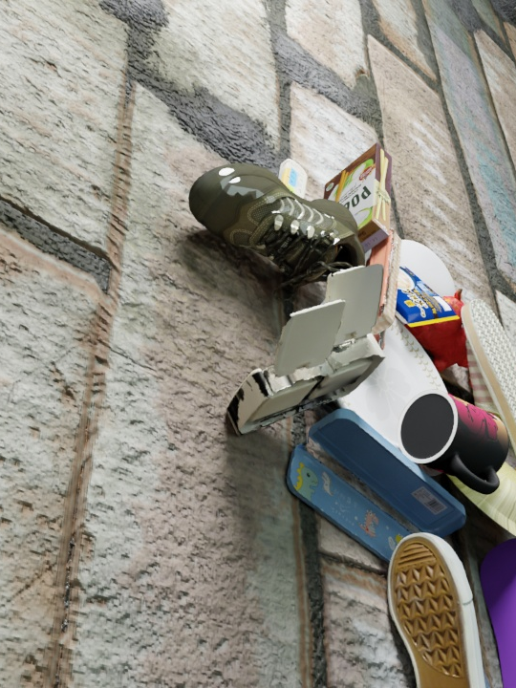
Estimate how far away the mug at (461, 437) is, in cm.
95.5
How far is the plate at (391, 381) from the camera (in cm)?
102.0
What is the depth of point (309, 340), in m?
0.79
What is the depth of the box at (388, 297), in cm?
106.1
